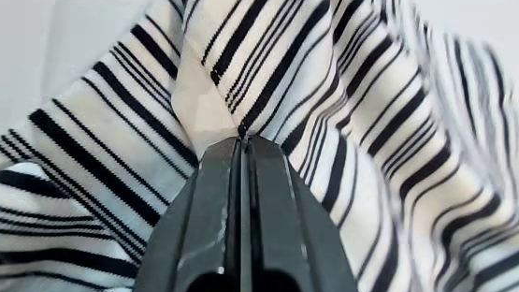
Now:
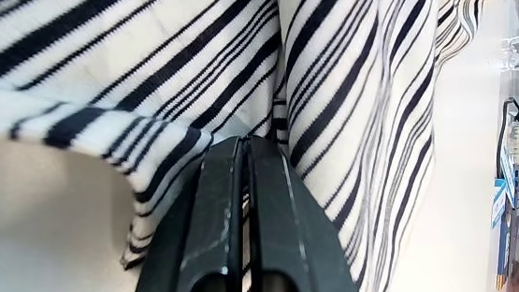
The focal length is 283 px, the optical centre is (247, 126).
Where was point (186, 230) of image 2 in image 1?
on the gripper
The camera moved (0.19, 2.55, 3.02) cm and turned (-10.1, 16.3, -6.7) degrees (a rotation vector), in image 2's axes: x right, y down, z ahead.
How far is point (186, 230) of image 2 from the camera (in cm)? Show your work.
In image 1: it moves with the camera, so can't triangulate
Depth by eye ≈ 6.0 cm
